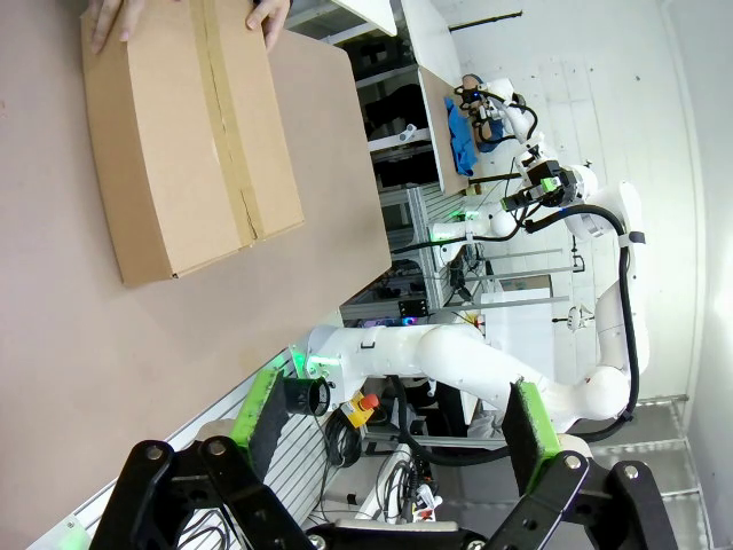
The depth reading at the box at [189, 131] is 409 millimetres.
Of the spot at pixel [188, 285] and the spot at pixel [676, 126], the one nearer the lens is the spot at pixel [188, 285].
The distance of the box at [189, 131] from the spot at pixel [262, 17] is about 241 millimetres.
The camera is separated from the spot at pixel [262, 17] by 504 millimetres.
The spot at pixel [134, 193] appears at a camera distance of 374 millimetres.
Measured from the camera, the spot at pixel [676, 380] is 2595 millimetres away.
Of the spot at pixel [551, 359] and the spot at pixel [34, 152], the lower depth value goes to the spot at pixel [34, 152].
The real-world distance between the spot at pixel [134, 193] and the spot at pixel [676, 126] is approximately 3167 millimetres.
